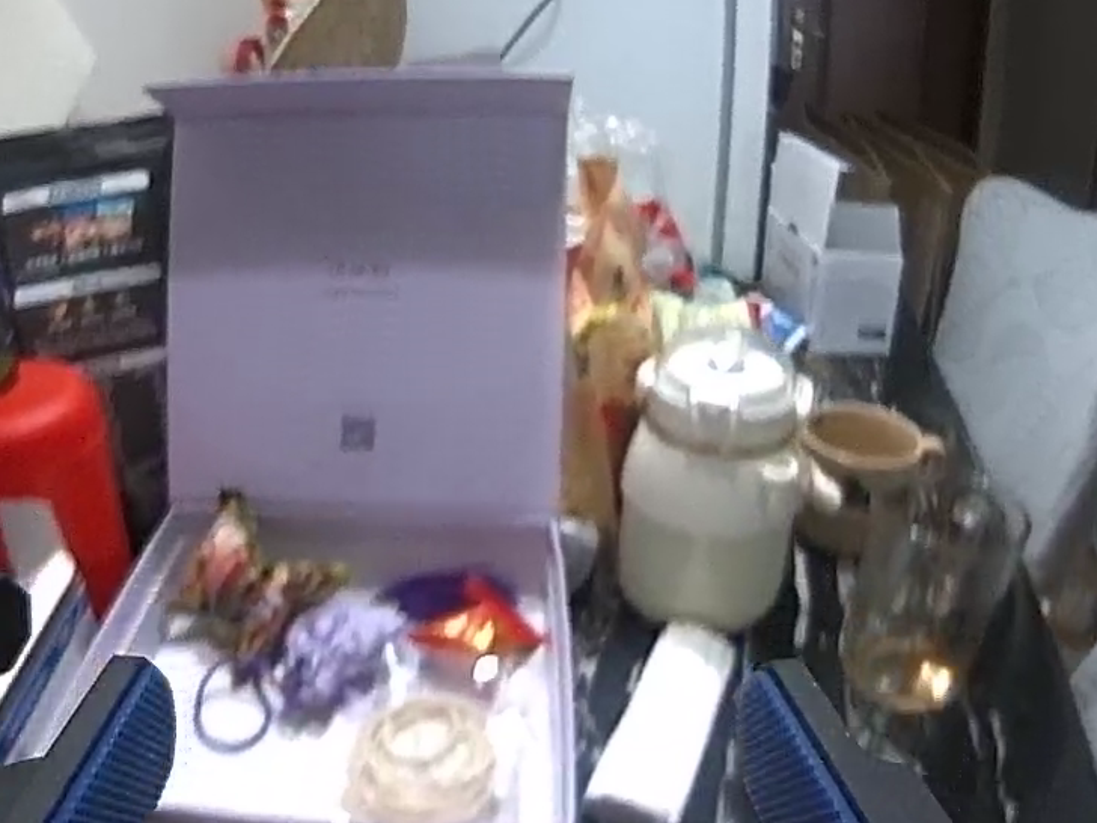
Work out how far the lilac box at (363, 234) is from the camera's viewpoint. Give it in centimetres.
Roughly 49.8 centimetres from the viewpoint.
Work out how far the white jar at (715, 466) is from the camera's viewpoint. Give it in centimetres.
Roughly 44.9 centimetres from the viewpoint.
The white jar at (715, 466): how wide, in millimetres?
Best guess: 93 millimetres.
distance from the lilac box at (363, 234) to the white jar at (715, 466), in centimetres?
About 22.3 centimetres apart.
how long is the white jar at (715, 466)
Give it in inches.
6.1 inches, roughly.
